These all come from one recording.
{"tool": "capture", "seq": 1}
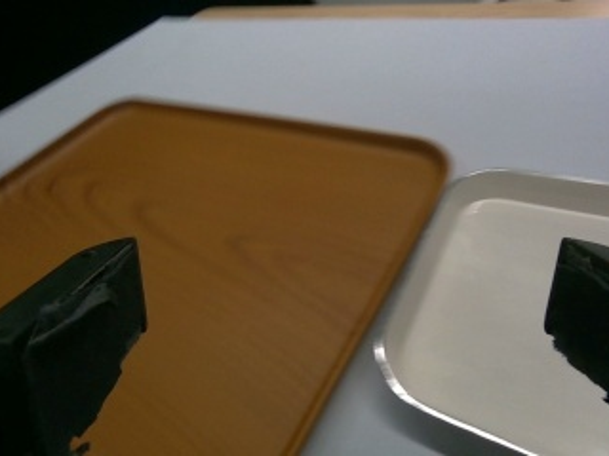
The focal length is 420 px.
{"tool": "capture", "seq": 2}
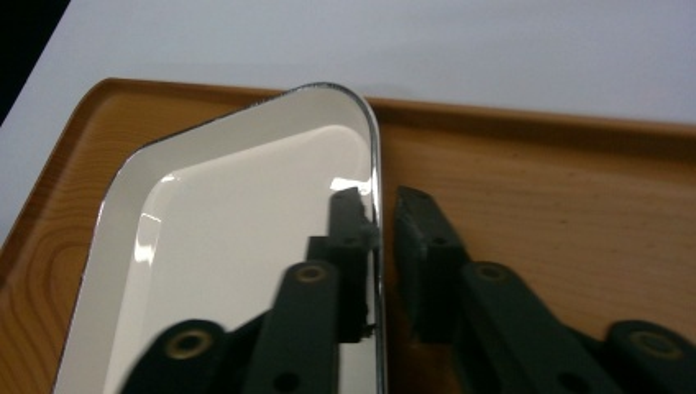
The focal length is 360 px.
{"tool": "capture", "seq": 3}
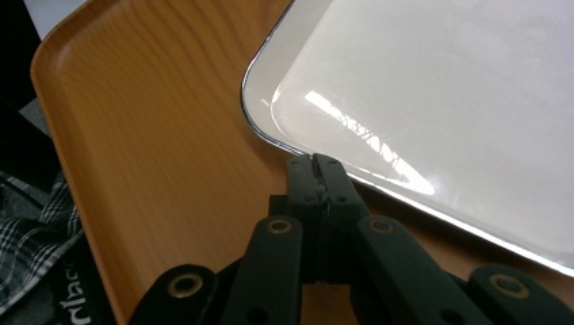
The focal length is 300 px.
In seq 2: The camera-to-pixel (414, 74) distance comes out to 13.6cm.
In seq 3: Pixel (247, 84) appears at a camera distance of 14.7cm.
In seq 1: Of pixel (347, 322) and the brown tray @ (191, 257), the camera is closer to pixel (347, 322).
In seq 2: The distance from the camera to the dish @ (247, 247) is 14.0cm.
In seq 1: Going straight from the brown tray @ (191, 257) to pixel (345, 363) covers 12.7cm.
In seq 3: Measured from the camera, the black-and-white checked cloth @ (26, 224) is 21.1cm away.
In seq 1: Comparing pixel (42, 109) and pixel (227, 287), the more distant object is pixel (42, 109).
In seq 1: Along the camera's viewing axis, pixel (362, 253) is 23.8cm out.
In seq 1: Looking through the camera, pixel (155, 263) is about 27.1cm away.
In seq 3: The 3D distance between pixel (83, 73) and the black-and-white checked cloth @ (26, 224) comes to 11.7cm.
